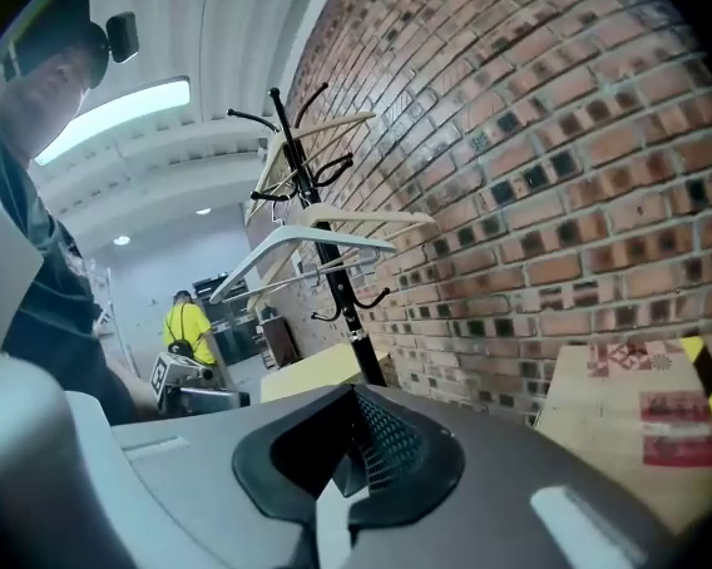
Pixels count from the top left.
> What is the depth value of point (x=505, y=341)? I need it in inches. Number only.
15.6
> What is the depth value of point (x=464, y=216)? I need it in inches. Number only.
16.3
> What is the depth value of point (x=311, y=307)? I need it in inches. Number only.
68.5
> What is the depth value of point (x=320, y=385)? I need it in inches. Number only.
30.5
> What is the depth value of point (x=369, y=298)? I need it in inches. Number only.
34.5
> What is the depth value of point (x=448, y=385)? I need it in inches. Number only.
23.6
